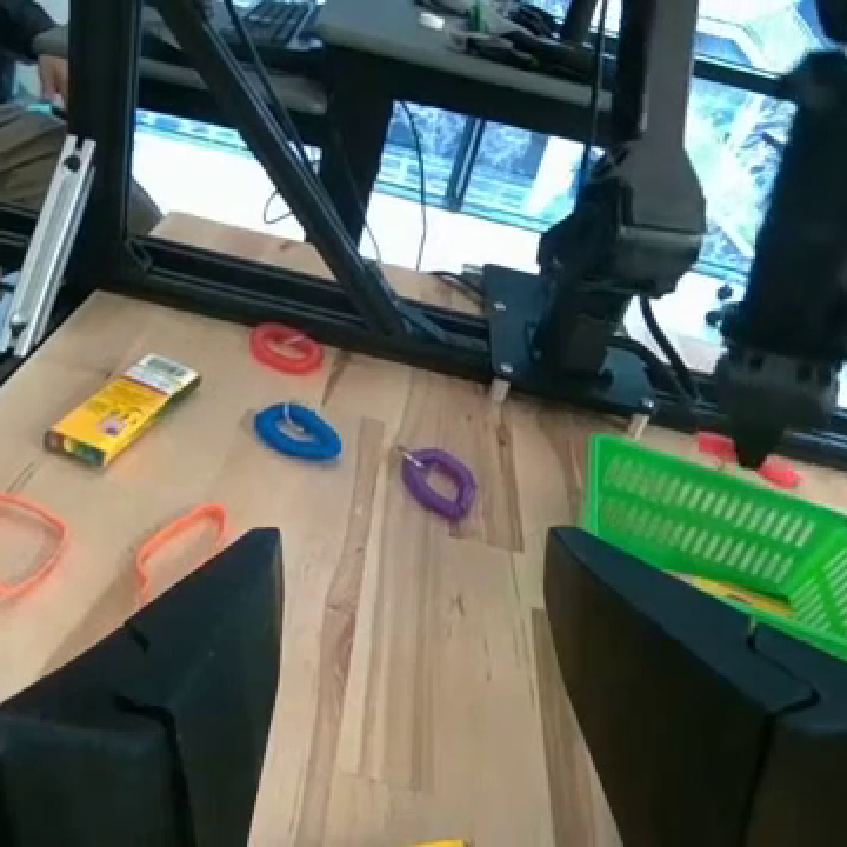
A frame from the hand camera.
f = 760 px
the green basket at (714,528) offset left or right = Right by 7.7 inches
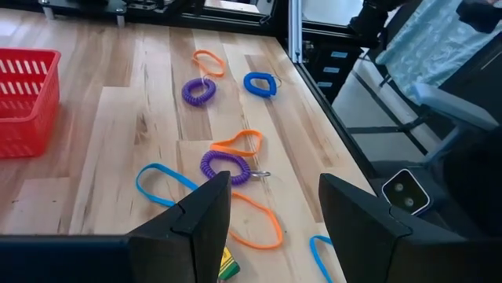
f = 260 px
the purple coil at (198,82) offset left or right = Left by 3.6 inches
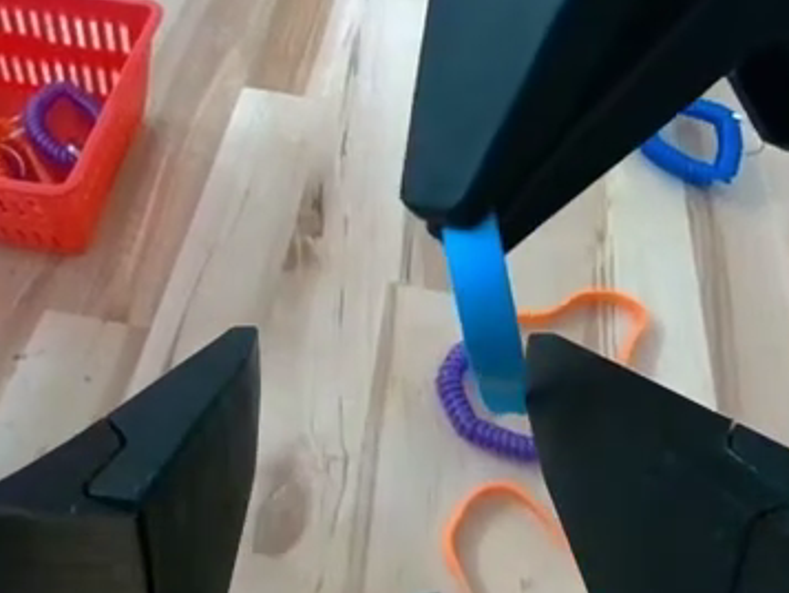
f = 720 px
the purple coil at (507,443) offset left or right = Right by 2.1 inches
